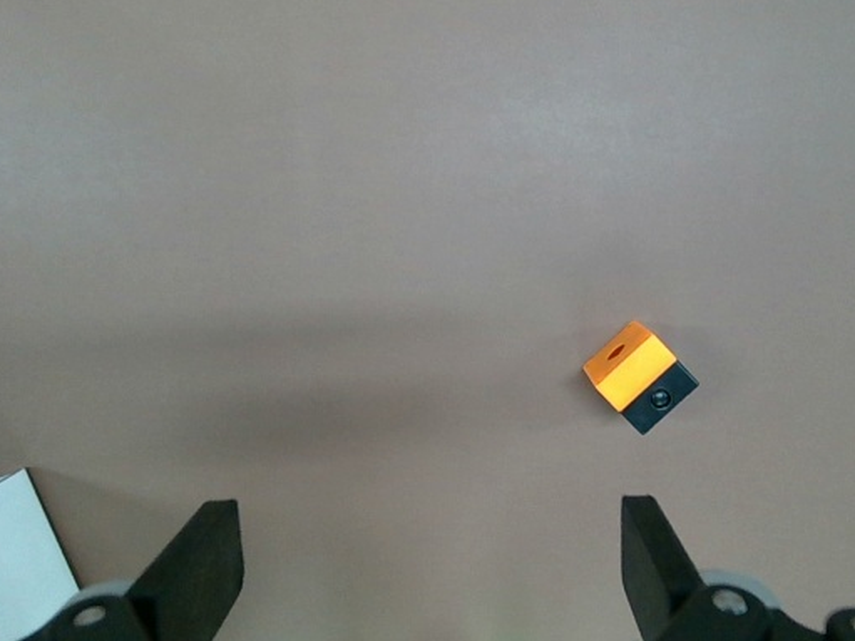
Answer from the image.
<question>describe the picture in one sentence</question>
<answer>A small orange-yellow and black block with holes in it sits on a plain greyish surface, with two dark gripper fingers at the bottom and part of a pale object at lower left.</answer>
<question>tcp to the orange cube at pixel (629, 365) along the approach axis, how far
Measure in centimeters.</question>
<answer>41.1 cm</answer>
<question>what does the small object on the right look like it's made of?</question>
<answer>It looks like painted wood or plastic.</answer>
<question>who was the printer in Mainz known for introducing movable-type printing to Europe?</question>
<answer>It was Johannes Gutenberg, in the 15th century.</answer>
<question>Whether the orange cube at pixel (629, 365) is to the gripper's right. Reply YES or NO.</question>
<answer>YES</answer>
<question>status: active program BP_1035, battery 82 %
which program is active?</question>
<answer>BP_1035</answer>
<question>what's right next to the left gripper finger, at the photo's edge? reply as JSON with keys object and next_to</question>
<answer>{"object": "white flat-sided object", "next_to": "left gripper finger"}</answer>
